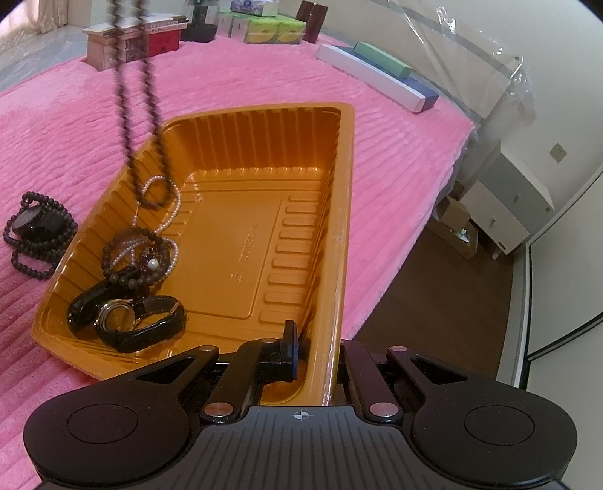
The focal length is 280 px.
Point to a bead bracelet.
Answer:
(132, 259)

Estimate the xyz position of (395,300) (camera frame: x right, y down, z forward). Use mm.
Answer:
(340, 141, 963)

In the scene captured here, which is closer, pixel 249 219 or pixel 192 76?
pixel 249 219

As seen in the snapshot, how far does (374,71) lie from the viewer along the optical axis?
2.123 feet

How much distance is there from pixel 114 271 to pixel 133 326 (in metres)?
0.05

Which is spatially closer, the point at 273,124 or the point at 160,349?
the point at 160,349

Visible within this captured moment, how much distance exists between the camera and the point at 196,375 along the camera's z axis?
0.07 m

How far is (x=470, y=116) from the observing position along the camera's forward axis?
44.76 inches

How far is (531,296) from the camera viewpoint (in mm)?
1045

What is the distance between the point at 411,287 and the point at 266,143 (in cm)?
90.4

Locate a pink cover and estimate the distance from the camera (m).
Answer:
(245, 87), 0.461 m

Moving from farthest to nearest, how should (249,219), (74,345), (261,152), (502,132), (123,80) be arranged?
(502,132)
(123,80)
(261,152)
(249,219)
(74,345)

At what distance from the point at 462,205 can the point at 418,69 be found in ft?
2.54

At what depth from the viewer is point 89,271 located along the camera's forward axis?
0.588 feet

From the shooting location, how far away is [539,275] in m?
1.06

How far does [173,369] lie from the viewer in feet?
0.24

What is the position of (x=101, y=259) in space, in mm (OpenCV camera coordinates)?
(-163, -2, 190)

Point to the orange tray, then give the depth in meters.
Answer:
(263, 181), 0.275 meters

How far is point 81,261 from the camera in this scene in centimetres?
17.2

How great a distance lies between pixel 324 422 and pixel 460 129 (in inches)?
39.42

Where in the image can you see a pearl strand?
(165,210)

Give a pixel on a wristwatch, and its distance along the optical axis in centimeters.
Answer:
(132, 320), 18.2 centimeters
